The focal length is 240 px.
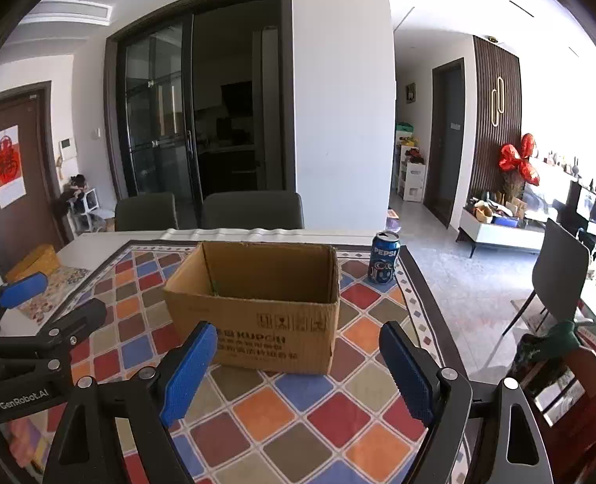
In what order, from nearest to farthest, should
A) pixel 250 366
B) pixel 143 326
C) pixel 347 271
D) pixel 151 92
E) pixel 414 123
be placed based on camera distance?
pixel 250 366
pixel 143 326
pixel 347 271
pixel 151 92
pixel 414 123

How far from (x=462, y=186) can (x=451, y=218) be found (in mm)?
442

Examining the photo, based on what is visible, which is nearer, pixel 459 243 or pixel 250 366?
pixel 250 366

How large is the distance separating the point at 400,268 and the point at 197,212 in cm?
155.2

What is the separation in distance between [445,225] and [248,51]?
2.746 m

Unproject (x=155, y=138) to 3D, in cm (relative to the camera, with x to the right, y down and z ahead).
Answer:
(-108.7, -81.1, 150.7)

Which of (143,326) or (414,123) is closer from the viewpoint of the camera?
(143,326)

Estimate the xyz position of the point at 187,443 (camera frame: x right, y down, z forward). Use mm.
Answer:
(-148, 264, 213)

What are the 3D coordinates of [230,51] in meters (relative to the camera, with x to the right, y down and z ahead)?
(-0.517, -1.477, 1.391)

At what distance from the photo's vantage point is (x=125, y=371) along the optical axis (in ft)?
0.982

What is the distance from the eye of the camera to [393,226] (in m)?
1.910

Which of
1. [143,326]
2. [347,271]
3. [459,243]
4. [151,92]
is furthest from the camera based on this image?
[459,243]

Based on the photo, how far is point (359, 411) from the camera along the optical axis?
0.266 m

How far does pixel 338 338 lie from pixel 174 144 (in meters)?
1.748

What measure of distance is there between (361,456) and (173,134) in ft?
6.369

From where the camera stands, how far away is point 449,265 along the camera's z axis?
72.60 inches

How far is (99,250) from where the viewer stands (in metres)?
0.708

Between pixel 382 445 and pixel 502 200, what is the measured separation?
2.640 meters

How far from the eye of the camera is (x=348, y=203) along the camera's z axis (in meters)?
1.489

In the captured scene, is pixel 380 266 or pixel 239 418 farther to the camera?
pixel 380 266

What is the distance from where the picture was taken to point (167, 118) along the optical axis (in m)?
1.433

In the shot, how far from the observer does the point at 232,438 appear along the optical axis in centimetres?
22.9

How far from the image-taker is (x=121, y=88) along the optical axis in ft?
4.147
